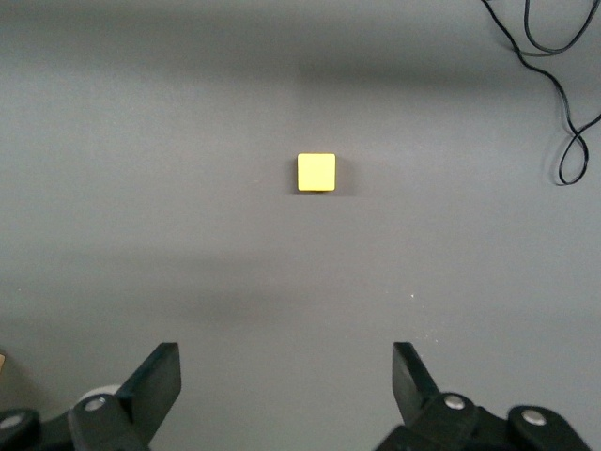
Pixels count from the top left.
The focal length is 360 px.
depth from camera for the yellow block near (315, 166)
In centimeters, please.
It's about 49.7 centimeters away.

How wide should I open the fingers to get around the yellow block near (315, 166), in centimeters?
Just about 5.0 centimeters.

